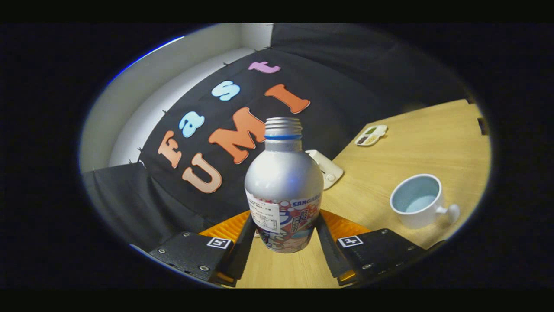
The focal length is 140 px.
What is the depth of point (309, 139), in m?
0.79
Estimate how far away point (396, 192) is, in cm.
14.7
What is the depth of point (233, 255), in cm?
6.6
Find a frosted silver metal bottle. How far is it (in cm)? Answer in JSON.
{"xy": [283, 180], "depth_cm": 9.1}
